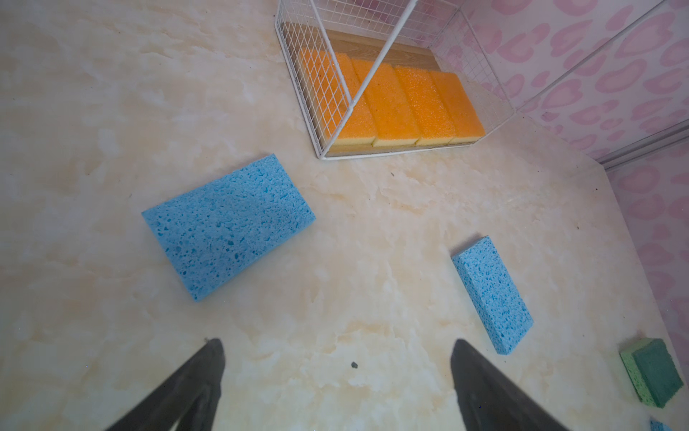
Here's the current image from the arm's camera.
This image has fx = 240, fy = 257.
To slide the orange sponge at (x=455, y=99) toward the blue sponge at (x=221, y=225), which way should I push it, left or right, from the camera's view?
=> left
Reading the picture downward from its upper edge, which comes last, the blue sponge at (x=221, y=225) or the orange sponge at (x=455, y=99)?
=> the blue sponge
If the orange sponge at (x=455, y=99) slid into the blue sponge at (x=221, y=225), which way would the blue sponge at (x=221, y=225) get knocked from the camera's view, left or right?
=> left
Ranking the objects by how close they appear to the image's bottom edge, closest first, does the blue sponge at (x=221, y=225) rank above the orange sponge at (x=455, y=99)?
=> yes
